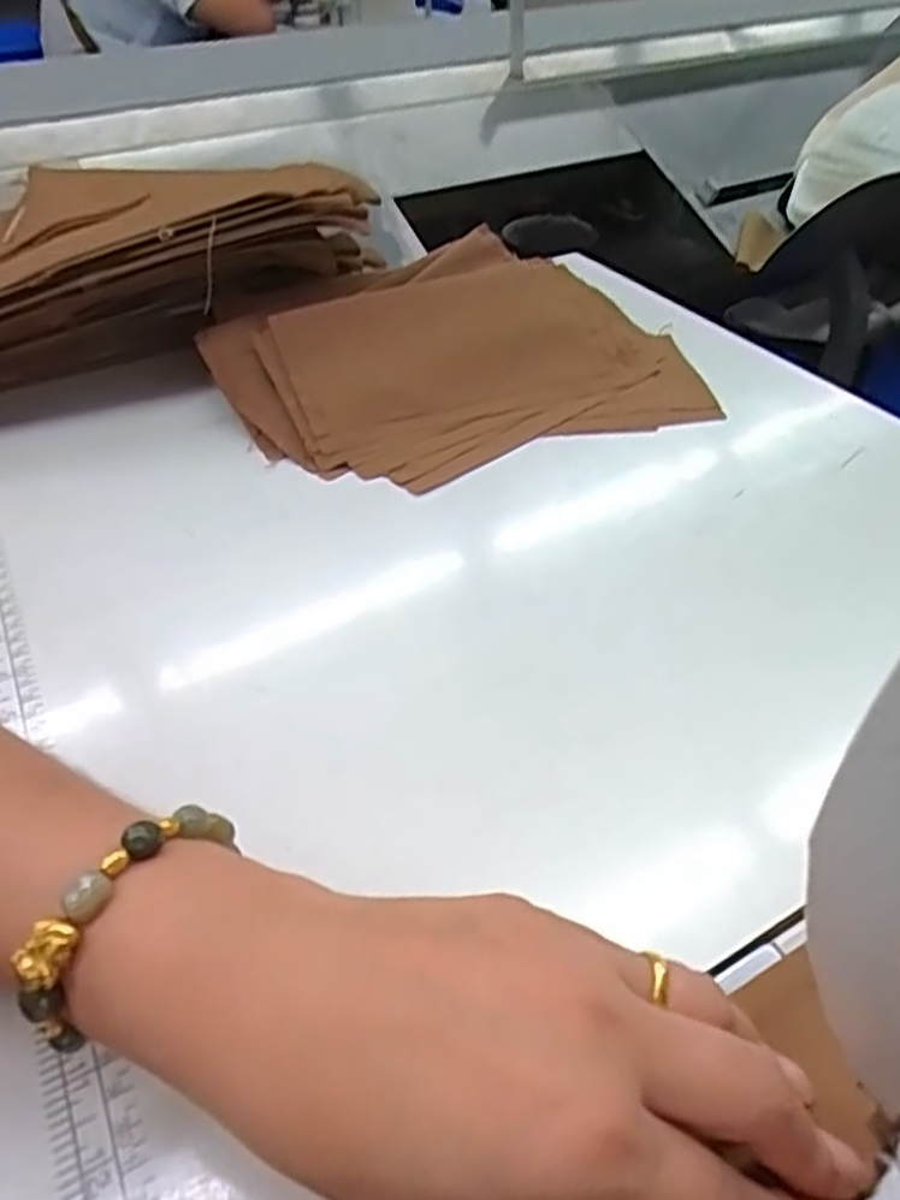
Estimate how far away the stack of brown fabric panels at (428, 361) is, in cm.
51.7
